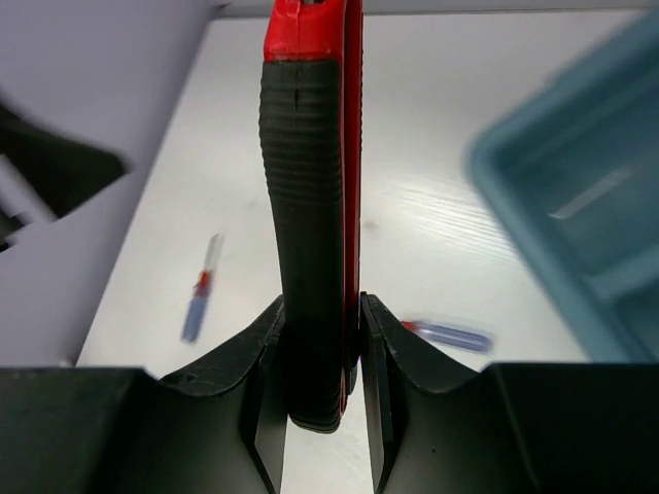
L/R offset to the red utility knife at x=309, y=154 from the tips?
left by 0.003 m
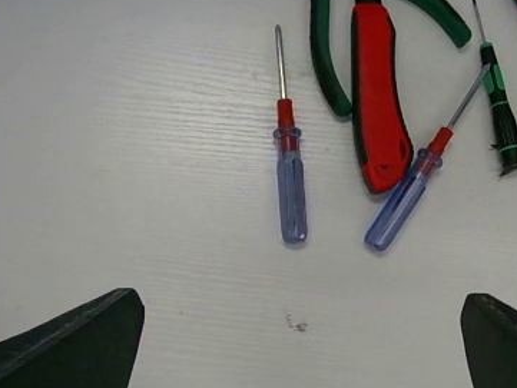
L/R offset to the screwdriver from the tips?
left by 0.017 m
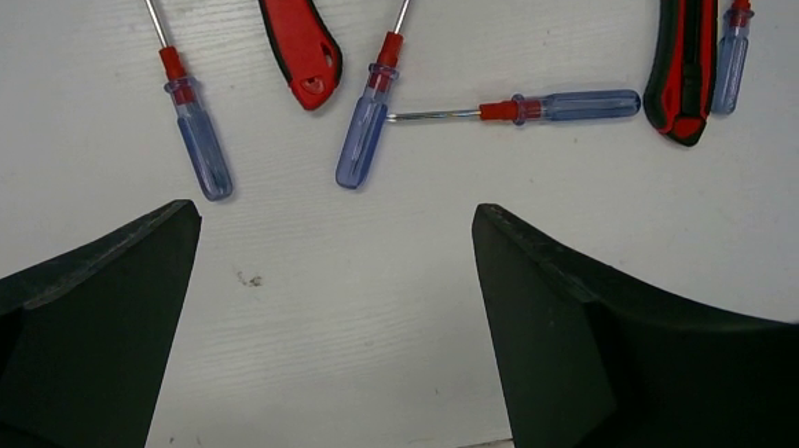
L/R offset to the screwdriver from the tips?
right by 0.251 m
